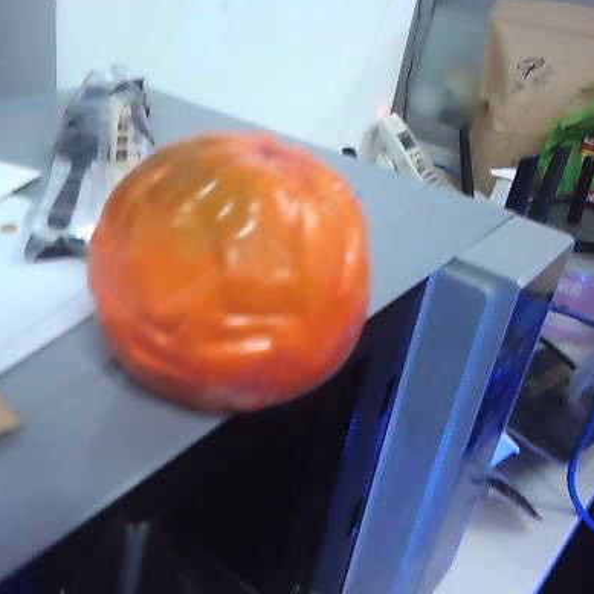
The straight-line distance between the orange @ [228, 267] and the wrapped packet @ [84, 161] is 197 mm.
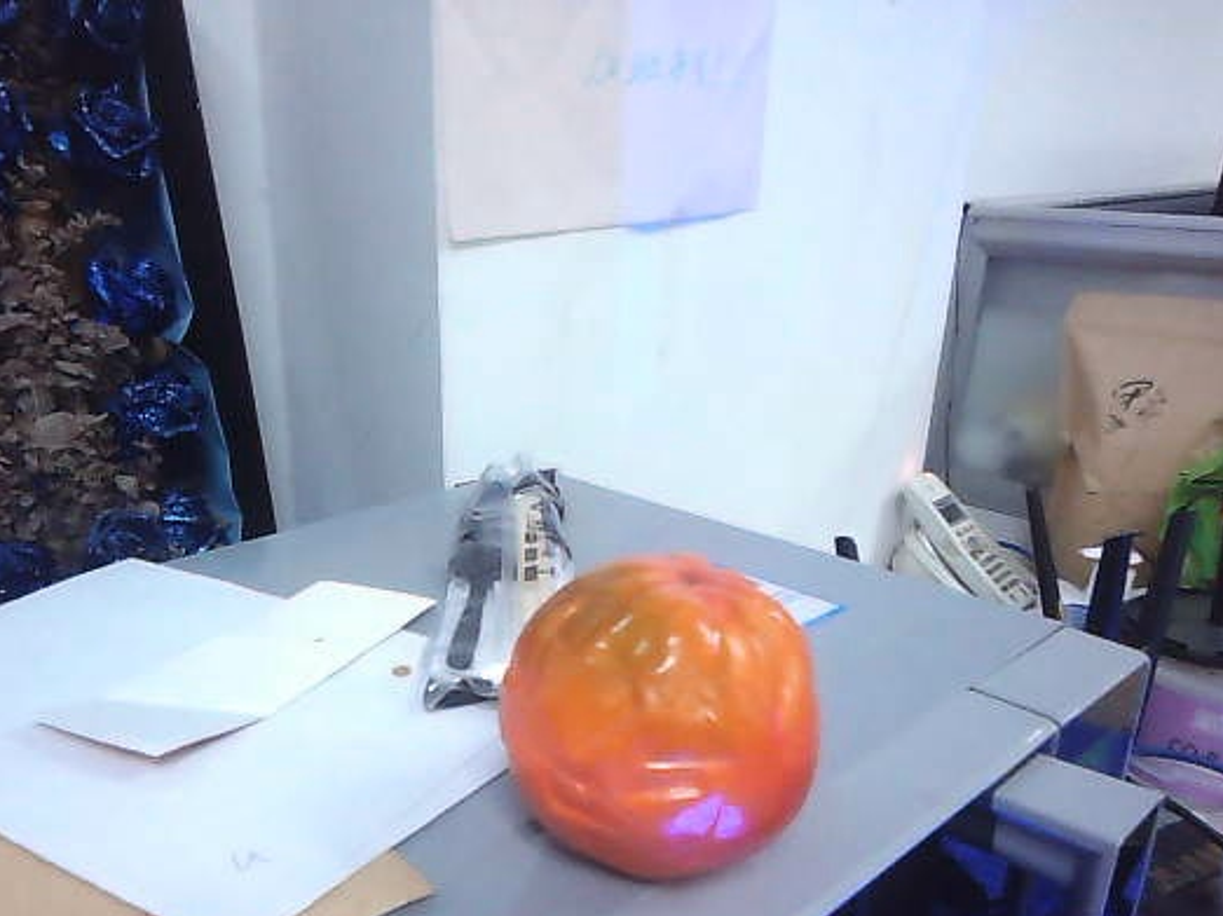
The straight-line distance between the orange @ [659, 715] and the wrapped packet @ [495, 575] is 200 mm.
